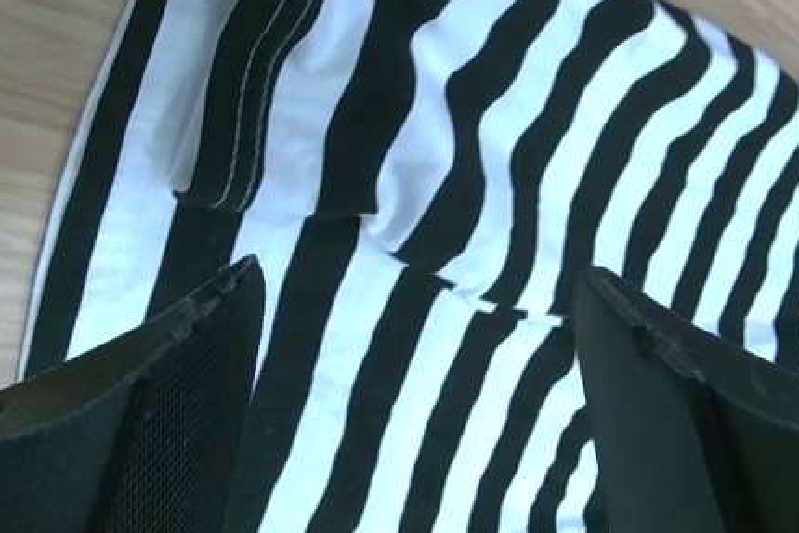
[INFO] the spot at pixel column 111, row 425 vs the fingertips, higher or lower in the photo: lower
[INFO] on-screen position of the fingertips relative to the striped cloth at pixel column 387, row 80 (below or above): below
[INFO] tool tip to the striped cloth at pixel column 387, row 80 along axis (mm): 70
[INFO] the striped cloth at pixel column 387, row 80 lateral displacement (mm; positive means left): 11
